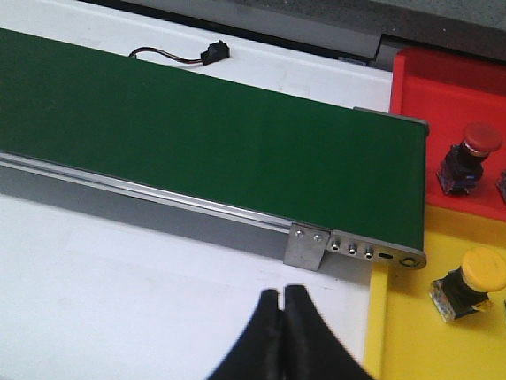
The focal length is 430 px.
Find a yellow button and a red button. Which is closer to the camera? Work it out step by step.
Yellow button: at (484, 267), depth ≈ 34.6 cm
Red button: at (482, 136), depth ≈ 42.6 cm
Comparison: 34.6 < 42.6
Closer to the camera: yellow button
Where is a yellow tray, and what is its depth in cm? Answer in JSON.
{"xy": [464, 372], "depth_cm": 37.0}
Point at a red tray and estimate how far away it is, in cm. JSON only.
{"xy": [448, 90], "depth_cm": 58.2}
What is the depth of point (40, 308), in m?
0.368
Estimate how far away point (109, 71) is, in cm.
43.7
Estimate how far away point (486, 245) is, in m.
0.447
